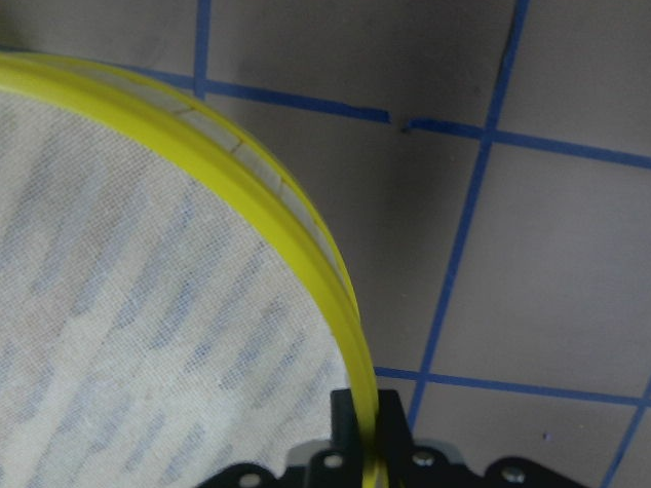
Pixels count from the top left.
Find the distance between the spot at (245, 427) and the camera. (Unit: cm)
Answer:
17.3
Compute the depth of the spot at (430, 52) in camera coordinates. (Unit: cm)
Answer:
36.6
The spot at (597, 359) vs the spot at (630, 101): is the first one farther from the camera? Yes or no?
Answer:
Yes
For the log: distance between the spot at (597, 359) and the spot at (356, 459), in cm?
Answer:
44.2
Can you estimate how far the spot at (430, 52) is from the spot at (630, 101), in cm?
Answer:
17.1
What's the distance from my viewpoint to the spot at (356, 459), in cm?
Answer:
11.5
